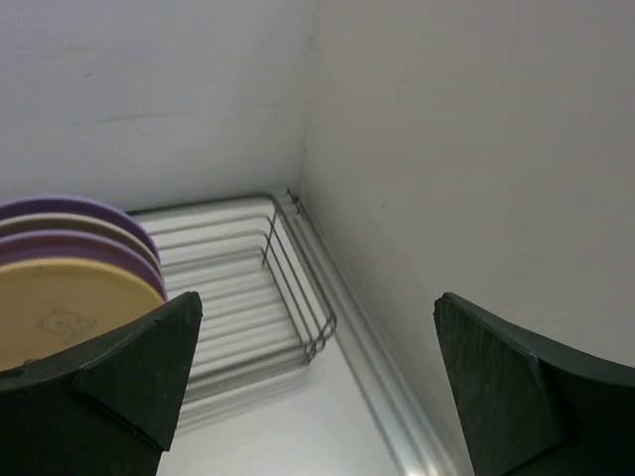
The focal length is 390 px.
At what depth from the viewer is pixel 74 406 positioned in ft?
0.236

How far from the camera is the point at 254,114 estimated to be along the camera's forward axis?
0.659m

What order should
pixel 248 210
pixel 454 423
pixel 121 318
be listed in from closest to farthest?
pixel 121 318, pixel 454 423, pixel 248 210

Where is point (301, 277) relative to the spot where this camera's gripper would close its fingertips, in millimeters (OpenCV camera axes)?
(-33, 31, 449)

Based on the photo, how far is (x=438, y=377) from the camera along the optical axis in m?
0.493

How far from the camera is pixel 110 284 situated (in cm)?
36.0

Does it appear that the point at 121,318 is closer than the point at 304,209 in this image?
Yes

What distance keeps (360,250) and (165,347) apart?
0.506m

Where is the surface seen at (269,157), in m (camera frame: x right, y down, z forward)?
(-0.103, -0.160, 0.728)

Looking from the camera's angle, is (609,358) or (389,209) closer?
(609,358)

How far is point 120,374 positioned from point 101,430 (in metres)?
0.012

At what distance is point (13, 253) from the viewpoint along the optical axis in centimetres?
33.3

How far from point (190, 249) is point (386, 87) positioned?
1.207ft

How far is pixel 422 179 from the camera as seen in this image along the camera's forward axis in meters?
0.445

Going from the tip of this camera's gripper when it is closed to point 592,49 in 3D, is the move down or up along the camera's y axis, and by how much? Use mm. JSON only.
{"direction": "up", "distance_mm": 152}

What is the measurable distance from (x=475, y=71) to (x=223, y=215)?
45.8 cm

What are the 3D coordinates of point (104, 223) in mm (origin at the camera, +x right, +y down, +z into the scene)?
(-212, -19, 374)

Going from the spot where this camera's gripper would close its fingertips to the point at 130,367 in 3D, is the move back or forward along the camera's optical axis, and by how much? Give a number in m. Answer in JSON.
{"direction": "back", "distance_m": 0.056}

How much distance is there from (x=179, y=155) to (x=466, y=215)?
1.595 feet

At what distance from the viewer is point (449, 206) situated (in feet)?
1.363

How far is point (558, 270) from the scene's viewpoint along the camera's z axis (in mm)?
317

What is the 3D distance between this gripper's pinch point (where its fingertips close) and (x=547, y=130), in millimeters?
256

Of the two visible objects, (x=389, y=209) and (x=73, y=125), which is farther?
(x=73, y=125)

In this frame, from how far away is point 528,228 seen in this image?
334mm

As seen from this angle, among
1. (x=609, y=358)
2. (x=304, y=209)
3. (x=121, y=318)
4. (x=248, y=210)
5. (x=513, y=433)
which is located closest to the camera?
(x=513, y=433)

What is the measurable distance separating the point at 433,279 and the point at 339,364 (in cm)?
16.6

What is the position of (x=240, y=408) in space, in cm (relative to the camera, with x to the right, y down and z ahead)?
(-9.8, 19.3, 45.3)
